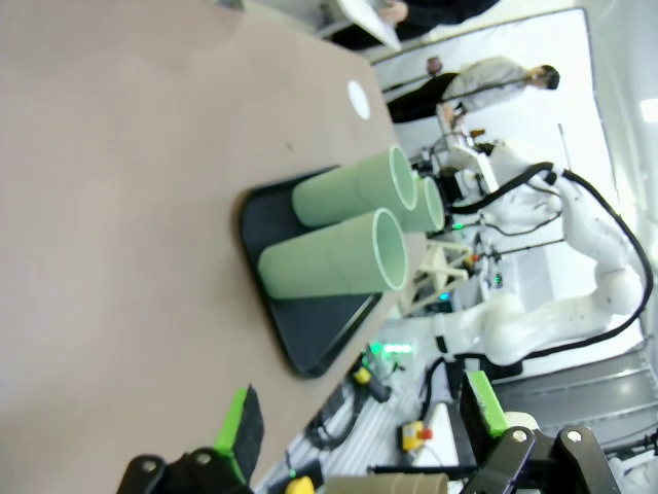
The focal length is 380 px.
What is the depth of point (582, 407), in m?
3.09
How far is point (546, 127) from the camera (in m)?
2.85
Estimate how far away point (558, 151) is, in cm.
296.8
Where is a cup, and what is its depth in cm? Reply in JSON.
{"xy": [355, 256], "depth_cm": 36.7}
